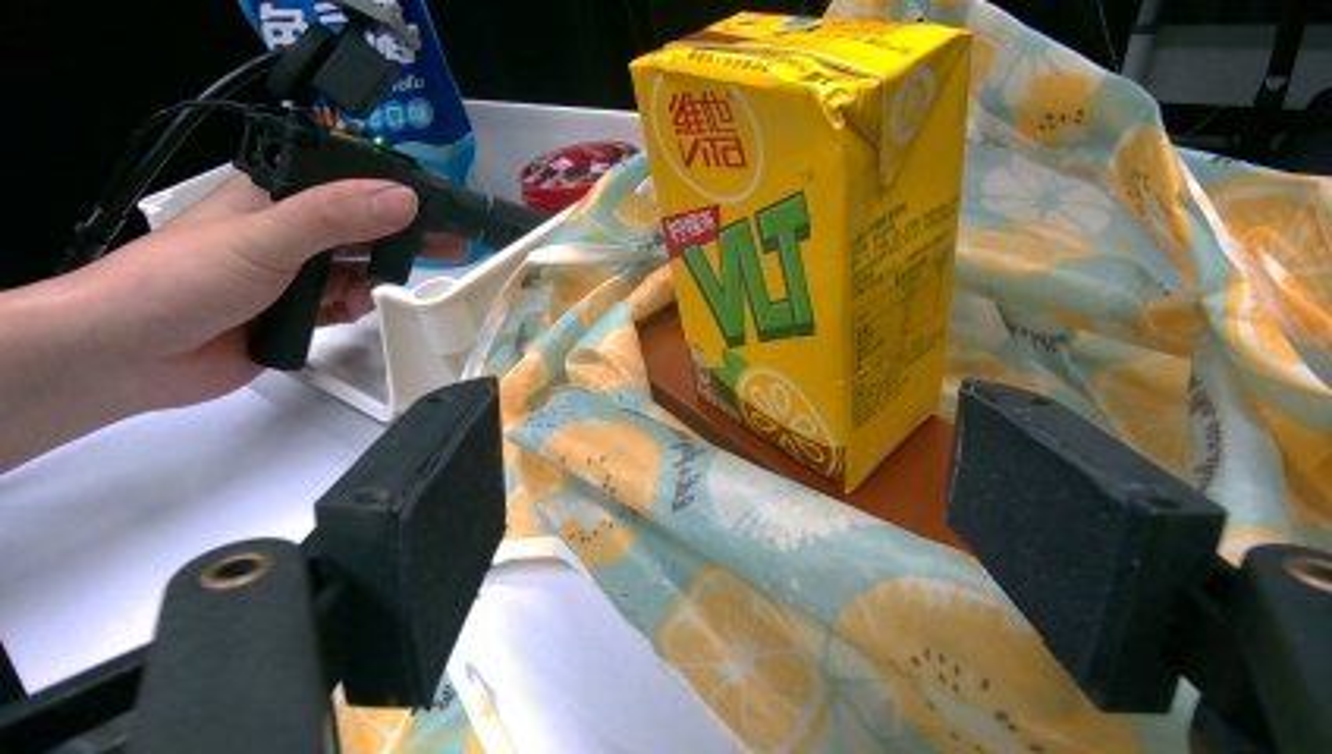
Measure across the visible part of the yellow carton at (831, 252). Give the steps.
Actual size ≈ 7.1 cm
Edges: (667, 243), (949, 259)
Apparent size = √((949 − 667)² + (259 − 243)²) = 282 px
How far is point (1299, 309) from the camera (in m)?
0.150
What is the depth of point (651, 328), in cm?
25.5
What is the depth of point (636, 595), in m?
0.188
